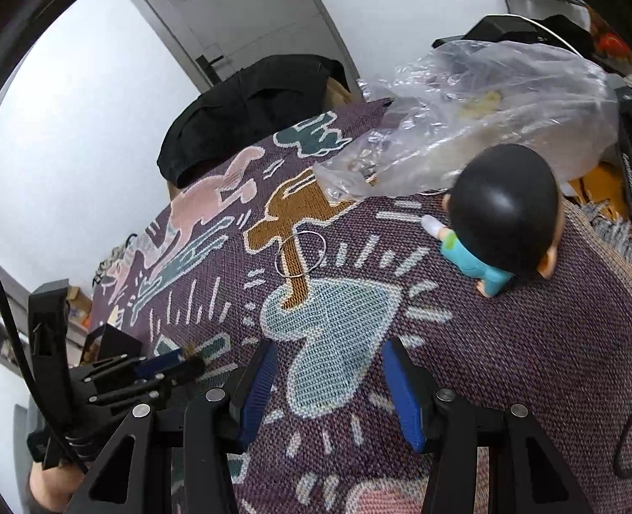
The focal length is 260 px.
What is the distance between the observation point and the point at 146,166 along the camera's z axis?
4.579ft

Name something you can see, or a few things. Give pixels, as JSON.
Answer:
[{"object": "thin wire hoop", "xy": [301, 254]}]

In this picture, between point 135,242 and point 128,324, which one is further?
point 135,242

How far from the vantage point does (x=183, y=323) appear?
0.258 meters

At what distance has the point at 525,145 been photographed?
10.9 centimetres

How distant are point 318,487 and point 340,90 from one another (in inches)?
25.72

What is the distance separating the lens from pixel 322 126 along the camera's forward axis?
372 mm

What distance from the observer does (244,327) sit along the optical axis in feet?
0.704

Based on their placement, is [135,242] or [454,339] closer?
[454,339]

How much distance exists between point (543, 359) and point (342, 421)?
0.124 metres

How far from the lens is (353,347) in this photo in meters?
0.160

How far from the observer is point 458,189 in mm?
107

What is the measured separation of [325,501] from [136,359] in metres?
0.204

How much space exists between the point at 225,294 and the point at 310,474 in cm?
18.6

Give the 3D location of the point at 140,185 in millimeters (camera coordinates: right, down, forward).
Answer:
(-1208, -514, 1461)

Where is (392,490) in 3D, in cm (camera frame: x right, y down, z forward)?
(3.9, 12.0, 9.1)

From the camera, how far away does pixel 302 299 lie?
20.3 centimetres
